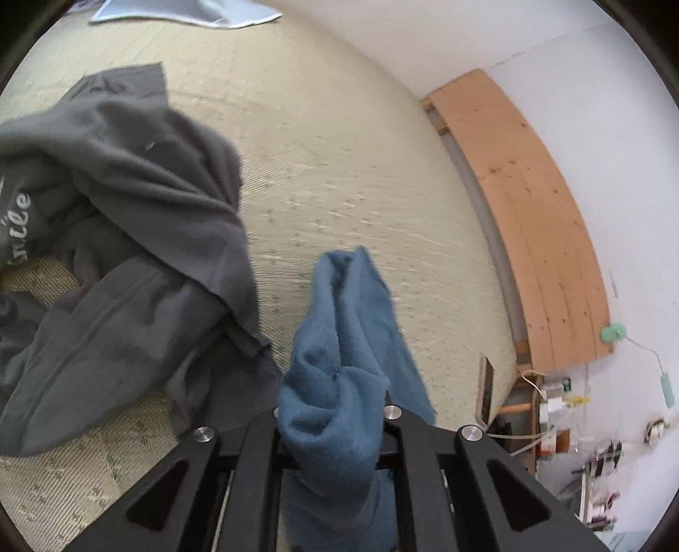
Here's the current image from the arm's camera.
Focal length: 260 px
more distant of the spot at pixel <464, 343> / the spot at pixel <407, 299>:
The spot at pixel <464, 343>
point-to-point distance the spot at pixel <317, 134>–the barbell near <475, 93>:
Not in frame
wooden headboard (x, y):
<530, 221>
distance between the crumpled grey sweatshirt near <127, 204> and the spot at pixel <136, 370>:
10 centimetres
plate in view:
No
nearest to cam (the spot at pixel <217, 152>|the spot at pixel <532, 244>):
The spot at pixel <217, 152>
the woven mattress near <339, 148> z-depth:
40 centimetres
